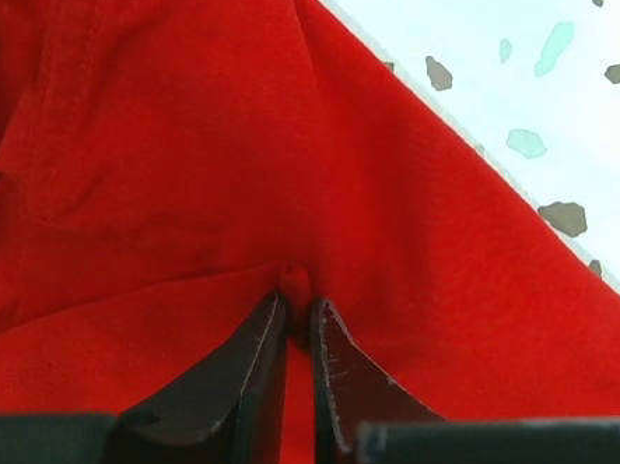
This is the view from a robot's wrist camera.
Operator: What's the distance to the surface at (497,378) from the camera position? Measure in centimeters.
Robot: Somewhere near 16.5 cm.
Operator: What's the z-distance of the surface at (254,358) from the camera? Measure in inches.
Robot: The surface at (254,358) sits about 3.9 in away.
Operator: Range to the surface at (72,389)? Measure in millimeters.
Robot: Estimated at 154 mm.
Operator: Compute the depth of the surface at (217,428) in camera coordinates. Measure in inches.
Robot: About 2.6 in.
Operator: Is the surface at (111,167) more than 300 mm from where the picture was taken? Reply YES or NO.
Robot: NO.
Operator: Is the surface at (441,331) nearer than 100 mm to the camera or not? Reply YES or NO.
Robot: NO.
